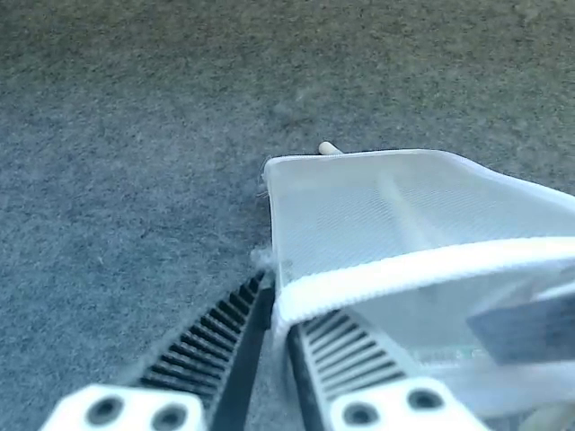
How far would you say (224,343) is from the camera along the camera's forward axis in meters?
0.098

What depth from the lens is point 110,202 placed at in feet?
1.037

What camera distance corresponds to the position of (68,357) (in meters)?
0.266

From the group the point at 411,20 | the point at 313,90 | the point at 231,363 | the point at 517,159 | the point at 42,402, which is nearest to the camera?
the point at 231,363

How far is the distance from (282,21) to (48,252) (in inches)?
11.43

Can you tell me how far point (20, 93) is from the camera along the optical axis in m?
0.373

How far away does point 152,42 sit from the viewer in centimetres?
39.2

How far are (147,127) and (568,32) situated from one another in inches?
15.15

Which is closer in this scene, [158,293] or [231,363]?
[231,363]

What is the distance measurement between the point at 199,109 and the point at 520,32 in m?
0.298

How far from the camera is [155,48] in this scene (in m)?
0.388

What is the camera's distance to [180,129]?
0.343 m

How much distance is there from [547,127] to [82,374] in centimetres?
38.3

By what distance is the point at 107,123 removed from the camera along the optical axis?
0.352 meters

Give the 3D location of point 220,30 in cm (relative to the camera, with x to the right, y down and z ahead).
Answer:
(-6.5, -18.0, 39.4)

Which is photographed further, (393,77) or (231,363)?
(393,77)

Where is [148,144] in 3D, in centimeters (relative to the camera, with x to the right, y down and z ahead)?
(-11.6, -6.0, 33.9)

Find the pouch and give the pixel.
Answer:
(386, 216)
